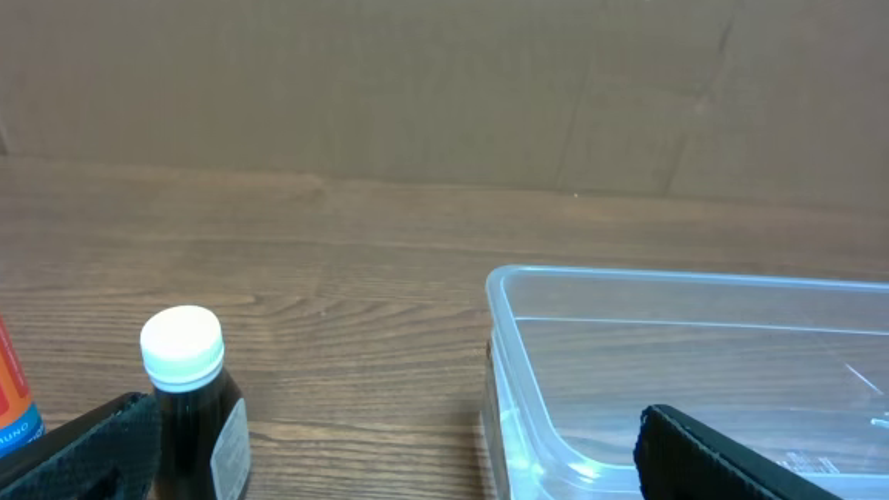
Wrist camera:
In the photo, the container at 757,351 is found to the right of the gripper.
Along the tool axis, the white cap at 181,334 sits beyond the tool tip by 0.09 metres.
Relative to the jaws, the side-to-side position of the white cap at 181,334 is 0.08 metres left.
The approach depth from the fingertips to the container at 757,351 is about 0.18 metres.
